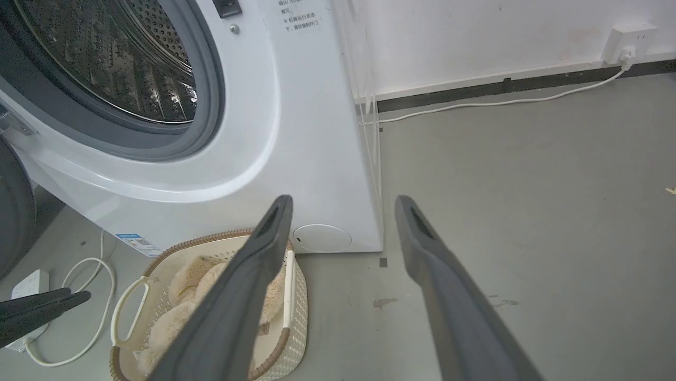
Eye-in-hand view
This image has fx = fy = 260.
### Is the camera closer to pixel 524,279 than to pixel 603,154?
yes

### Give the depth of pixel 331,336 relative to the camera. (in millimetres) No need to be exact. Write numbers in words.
four hundred sixty-nine millimetres

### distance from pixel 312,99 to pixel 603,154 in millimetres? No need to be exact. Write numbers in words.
seven hundred thirteen millimetres

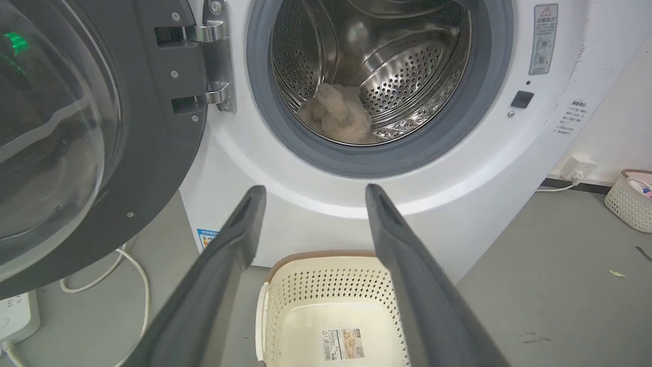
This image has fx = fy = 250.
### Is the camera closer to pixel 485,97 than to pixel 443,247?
yes

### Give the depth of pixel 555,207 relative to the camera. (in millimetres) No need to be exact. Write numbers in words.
nine hundred twenty-one millimetres

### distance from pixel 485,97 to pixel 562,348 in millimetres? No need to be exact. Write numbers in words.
six hundred thirty millimetres

